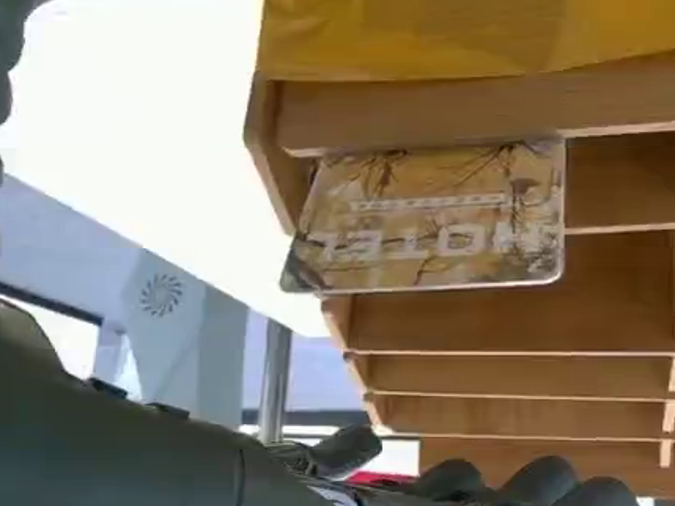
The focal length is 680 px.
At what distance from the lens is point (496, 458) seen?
9.93 inches

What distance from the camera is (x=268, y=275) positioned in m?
0.490

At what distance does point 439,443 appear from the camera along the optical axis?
0.260 m

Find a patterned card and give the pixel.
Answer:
(430,216)

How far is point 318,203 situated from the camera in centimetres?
15.1

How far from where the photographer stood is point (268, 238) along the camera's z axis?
0.420 metres

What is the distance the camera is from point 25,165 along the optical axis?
0.364 meters

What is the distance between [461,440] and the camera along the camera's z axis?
10.10 inches
